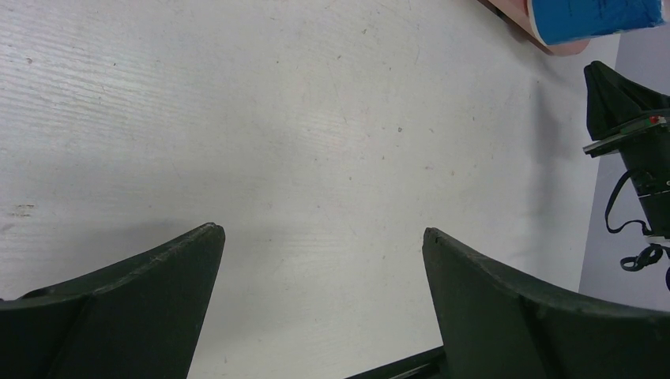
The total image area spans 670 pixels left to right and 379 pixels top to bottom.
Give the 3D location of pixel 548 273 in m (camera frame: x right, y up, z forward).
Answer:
(0.353, -0.131, 0.555)

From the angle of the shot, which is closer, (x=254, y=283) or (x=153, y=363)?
(x=153, y=363)

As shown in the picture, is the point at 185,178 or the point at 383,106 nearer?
the point at 185,178

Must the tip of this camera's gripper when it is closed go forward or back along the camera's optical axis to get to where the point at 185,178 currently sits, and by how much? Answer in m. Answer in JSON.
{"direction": "forward", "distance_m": 0.048}

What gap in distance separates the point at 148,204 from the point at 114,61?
0.245 feet

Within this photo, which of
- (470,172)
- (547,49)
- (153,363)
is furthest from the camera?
(547,49)

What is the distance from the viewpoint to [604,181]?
25.83 inches

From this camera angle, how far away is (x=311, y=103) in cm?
24.3

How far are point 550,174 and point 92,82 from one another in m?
0.56

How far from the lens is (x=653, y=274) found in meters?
0.60

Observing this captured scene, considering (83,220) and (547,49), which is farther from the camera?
(547,49)

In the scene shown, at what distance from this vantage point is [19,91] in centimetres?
15.0

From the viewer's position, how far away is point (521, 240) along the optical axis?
0.48 meters

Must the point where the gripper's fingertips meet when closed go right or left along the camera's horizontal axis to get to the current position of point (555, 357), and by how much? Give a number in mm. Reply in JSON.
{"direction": "right", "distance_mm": 45}

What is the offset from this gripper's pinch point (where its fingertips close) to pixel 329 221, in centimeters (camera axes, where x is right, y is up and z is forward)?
(0.2, -0.4, 11.5)

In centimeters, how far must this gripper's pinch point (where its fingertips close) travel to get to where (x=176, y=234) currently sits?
9.9

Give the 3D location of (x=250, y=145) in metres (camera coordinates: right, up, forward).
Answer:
(-0.053, 0.031, 0.219)

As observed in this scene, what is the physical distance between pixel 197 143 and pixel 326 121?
0.10 m

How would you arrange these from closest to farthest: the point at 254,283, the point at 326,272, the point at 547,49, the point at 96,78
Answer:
1. the point at 96,78
2. the point at 254,283
3. the point at 326,272
4. the point at 547,49

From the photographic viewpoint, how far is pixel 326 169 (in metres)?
0.26

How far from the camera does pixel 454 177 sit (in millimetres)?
361

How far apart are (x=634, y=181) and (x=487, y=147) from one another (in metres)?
0.17

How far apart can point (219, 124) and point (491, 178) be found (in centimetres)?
32.7

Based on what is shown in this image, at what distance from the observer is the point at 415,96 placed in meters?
0.31

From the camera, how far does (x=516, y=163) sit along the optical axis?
441 millimetres

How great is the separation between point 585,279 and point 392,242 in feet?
1.95

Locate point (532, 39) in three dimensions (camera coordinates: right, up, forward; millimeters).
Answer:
(254, 197, 430)
